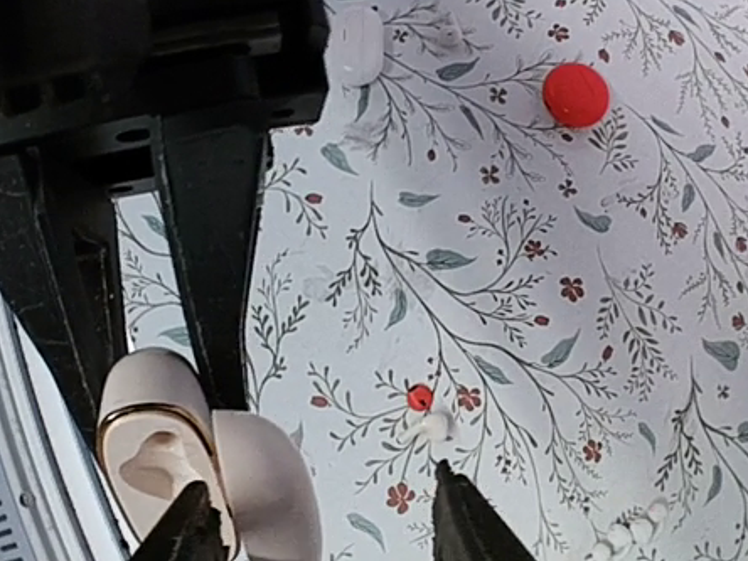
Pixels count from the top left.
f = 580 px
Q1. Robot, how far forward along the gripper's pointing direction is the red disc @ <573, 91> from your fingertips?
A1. Roughly 12.0 inches

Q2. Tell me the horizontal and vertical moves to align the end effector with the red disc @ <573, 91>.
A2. Right: 7.0 inches; up: 0.2 inches

